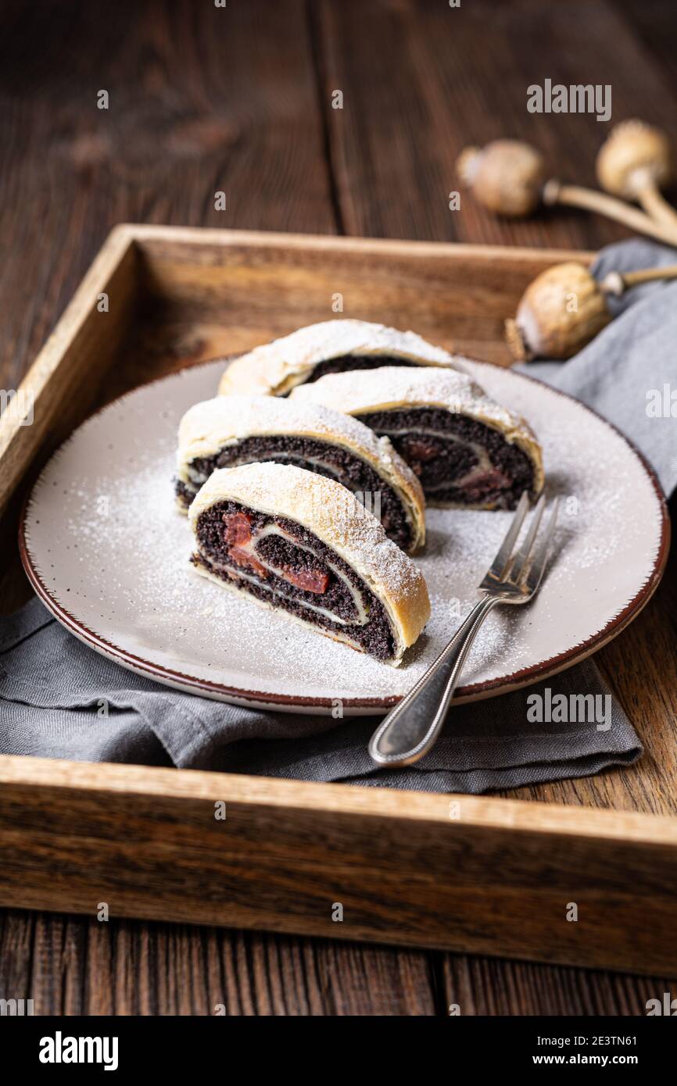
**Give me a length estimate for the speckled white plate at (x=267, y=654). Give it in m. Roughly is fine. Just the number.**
0.24

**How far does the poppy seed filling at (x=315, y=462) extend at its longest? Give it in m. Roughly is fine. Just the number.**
0.08

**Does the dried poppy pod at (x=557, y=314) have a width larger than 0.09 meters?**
No

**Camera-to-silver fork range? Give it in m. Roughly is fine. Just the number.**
0.59

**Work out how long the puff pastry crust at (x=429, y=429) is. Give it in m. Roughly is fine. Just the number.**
0.10

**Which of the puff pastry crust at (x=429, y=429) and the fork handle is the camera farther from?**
puff pastry crust

